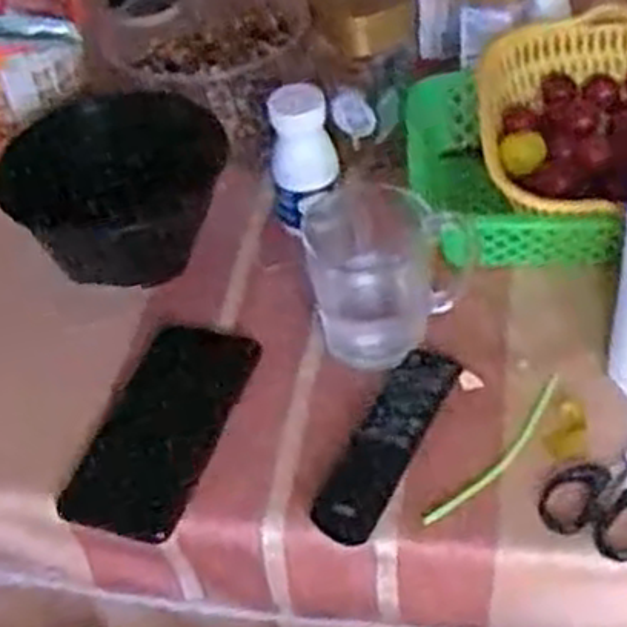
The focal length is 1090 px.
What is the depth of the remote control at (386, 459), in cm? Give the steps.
Edges: (437, 351), (330, 539)
Physical size across the line of sight ~ 13.1 cm
Apparent size = sqrt((437 - 330)**2 + (539 - 351)**2) = 216 px
Depth = focal length * physical size / apparent size = 1090 * 13.1 / 216 = 66.1 cm
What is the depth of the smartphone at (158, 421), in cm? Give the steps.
Edges: (210, 327), (107, 531)
Physical size across the line of sight ~ 14.7 cm
Apparent size = sqrt((210 - 107)**2 + (531 - 327)**2) = 229 px
Depth = focal length * physical size / apparent size = 1090 * 14.7 / 229 = 70.0 cm
